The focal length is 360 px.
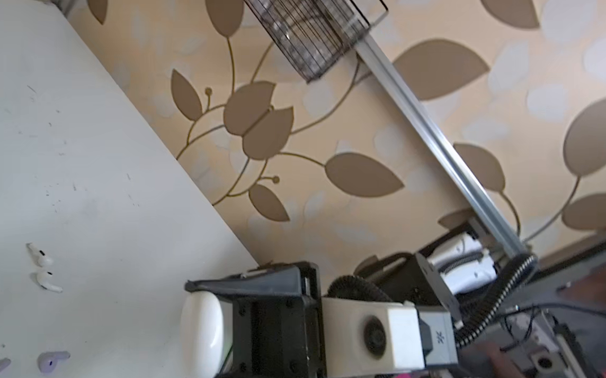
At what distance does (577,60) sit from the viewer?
0.669 metres

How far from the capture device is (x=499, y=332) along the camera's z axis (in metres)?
0.777

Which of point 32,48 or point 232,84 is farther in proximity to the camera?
point 232,84

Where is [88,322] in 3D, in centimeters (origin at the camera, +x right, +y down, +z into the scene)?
(-24.6, 14.5, 35.7)

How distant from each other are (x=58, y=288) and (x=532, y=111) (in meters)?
0.757

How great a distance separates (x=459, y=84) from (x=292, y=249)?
0.422m

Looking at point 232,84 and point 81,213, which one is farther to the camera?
point 232,84

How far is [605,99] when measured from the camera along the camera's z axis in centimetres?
67.9

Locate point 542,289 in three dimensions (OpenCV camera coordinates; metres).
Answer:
(0.405, 0.170, 0.720)

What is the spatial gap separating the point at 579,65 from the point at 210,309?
0.704 m

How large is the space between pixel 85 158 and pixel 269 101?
37.5 centimetres

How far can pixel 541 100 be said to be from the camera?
0.686 meters

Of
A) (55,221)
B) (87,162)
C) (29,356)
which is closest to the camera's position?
(29,356)

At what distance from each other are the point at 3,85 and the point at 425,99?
0.684 metres

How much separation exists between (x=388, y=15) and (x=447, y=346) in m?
0.586

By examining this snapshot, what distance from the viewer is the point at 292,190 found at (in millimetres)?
774

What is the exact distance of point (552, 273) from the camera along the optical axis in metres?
0.711

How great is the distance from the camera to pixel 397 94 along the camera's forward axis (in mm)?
684

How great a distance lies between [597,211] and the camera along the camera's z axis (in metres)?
0.720

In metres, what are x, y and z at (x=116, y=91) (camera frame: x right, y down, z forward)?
(-0.382, -0.189, 0.679)

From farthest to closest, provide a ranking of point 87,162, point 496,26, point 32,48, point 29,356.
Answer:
point 496,26 > point 32,48 > point 87,162 > point 29,356

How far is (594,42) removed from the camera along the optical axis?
2.171ft

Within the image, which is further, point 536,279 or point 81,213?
point 536,279
